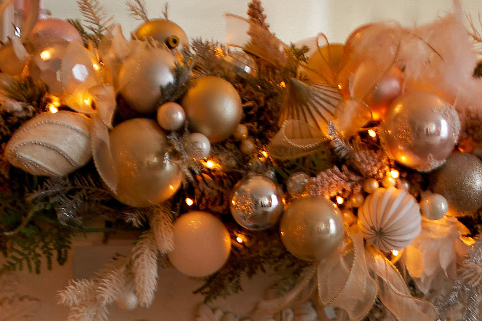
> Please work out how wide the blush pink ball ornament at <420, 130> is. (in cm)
9.0
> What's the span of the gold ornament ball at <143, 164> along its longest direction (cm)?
10.2
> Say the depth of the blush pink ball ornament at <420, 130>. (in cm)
99.3
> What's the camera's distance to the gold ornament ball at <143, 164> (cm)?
97.9
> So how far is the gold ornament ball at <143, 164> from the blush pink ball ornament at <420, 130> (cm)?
32.0
